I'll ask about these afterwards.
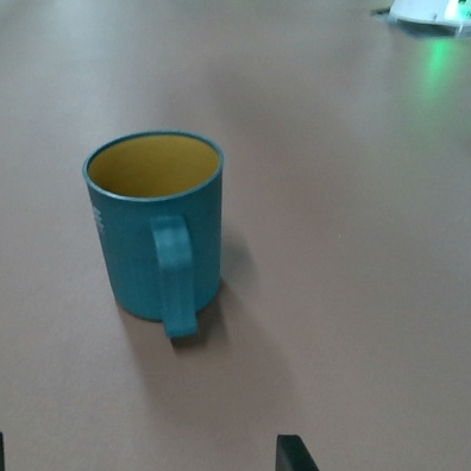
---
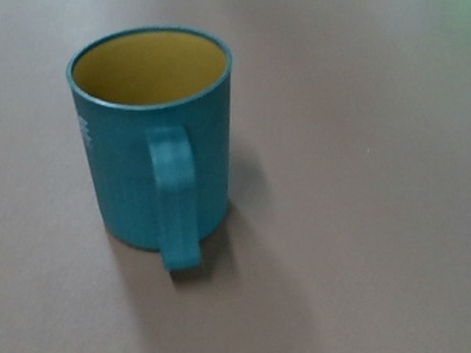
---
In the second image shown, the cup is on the left.
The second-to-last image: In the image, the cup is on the left.
